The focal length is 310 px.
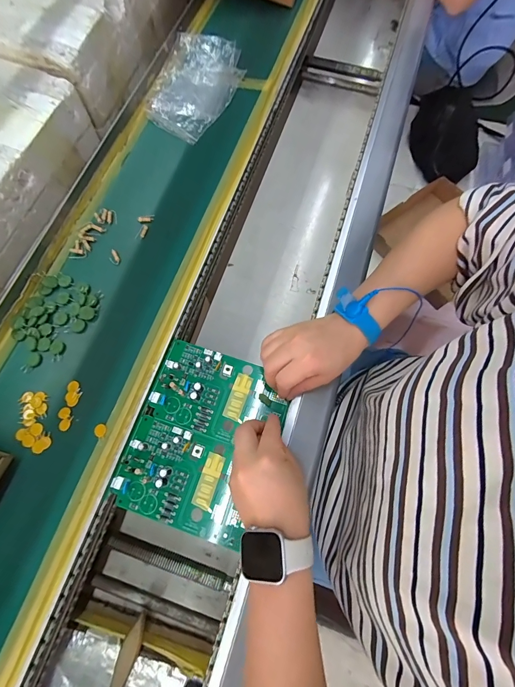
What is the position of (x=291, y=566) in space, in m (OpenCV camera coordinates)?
(0.027, 0.173, 0.245)

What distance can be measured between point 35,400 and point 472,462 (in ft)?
1.411

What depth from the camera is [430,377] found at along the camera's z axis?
0.265 meters

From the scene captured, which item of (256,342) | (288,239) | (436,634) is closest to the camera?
(436,634)

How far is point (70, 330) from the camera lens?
1.280 feet

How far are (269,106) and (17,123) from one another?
0.363m

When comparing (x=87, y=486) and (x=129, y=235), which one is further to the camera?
(x=129, y=235)

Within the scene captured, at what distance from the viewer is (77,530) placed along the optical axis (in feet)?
1.045

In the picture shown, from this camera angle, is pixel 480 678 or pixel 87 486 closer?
pixel 480 678

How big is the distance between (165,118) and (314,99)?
13.51 inches

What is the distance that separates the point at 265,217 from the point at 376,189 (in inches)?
7.44

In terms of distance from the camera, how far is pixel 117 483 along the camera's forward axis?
0.340 meters

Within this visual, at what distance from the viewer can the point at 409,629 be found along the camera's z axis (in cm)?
20.3

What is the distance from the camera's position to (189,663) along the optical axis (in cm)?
35.0

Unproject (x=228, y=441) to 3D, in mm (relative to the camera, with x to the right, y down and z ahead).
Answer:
(-33, 112, 360)

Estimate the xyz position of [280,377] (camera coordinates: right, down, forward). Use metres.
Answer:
(0.024, 0.035, 0.327)

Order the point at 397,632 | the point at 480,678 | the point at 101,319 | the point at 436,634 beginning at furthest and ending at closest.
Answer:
the point at 101,319 → the point at 397,632 → the point at 436,634 → the point at 480,678

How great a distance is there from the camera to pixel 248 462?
0.917ft

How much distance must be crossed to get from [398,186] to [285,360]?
25.54 inches

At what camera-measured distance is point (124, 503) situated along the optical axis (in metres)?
0.338

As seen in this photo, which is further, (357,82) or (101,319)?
(357,82)

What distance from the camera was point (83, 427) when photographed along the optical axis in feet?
1.164

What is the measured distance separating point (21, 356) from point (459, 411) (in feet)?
1.509
